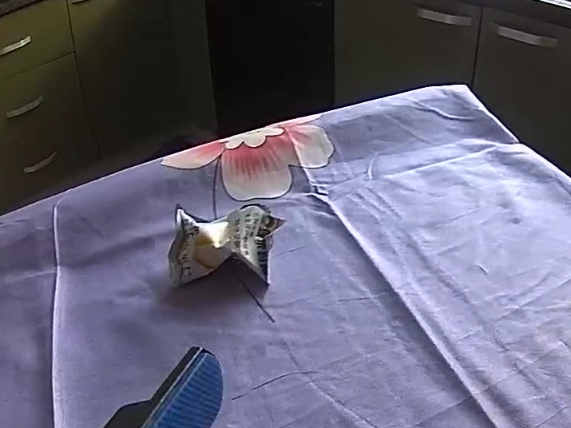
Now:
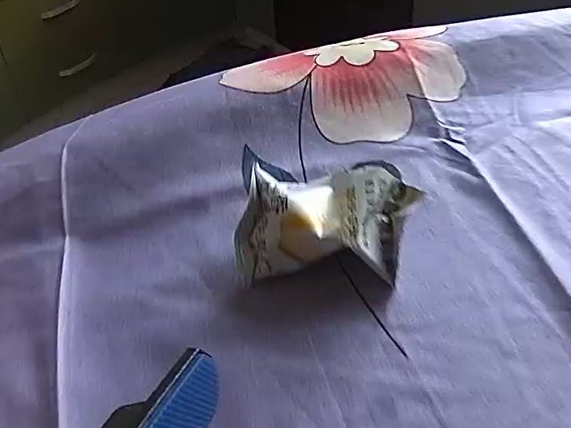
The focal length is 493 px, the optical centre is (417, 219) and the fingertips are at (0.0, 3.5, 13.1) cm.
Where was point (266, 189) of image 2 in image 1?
[186, 223]
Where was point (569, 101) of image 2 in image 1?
[415, 158]
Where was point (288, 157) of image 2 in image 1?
[206, 210]
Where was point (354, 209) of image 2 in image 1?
[238, 230]
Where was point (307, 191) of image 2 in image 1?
[212, 225]
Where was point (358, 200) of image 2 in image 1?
[241, 225]
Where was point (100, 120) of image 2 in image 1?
[78, 191]
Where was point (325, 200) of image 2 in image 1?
[223, 229]
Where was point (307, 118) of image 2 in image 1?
[218, 185]
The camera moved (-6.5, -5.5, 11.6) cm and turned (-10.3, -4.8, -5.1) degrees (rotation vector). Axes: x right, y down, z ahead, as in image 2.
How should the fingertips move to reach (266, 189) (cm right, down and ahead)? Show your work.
In image 1: (186, 223)
Lens distortion: significant, but it mostly cancels in the depth
Without the rotation = (186, 223) rotated by (10.3, 4.8, 5.1) degrees = (235, 116)
Disparity in y = 116 − 189 = -73 px
Pixels from centre = 116 − 219 = -103 px
Depth = (focal length × move down − pixels from centre × move ahead) ÷ disparity = (493 × (-5.5) − (-103) × 11.6) ÷ (-73) = (-2711.5 − (-1194.8)) ÷ (-73) = -1516.7 ÷ (-73) = 20.8 cm
Right of the camera ≈ -6.6 cm
Down from the camera ≈ -1.3 cm
From the fingertips = (right, down, depth) − fingertips = (-6.6, -1.3, 20.8) − (0.0, 3.5, 13.1) = (-6.6, -4.8, 7.7) cm
Between the fingers? no
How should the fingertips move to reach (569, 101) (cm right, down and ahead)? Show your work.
In image 1: (415, 158)
Lens distortion: too large to triangulate
Estimated depth ≈ 34.3 cm
Right of the camera ≈ 11.2 cm
Down from the camera ≈ -8.6 cm
From the fingertips = (right, down, depth) − fingertips = (11.2, -8.6, 34.3) − (0.0, 3.5, 13.1) = (11.2, -12.1, 21.2) cm
Between the fingers? no
